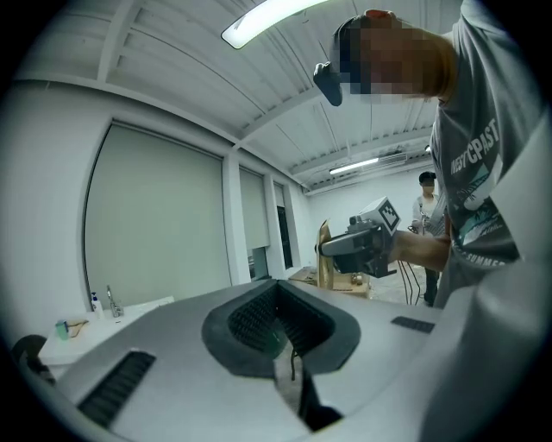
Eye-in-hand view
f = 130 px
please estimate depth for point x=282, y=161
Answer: 2.73 m.
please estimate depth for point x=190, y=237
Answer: 1.24 m.
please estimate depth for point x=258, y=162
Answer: 2.27 m.
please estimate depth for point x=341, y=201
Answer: 3.83 m.
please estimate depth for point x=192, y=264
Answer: 1.20 m.
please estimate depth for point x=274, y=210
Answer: 2.48 m.
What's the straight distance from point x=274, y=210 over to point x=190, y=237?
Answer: 1.57 m.
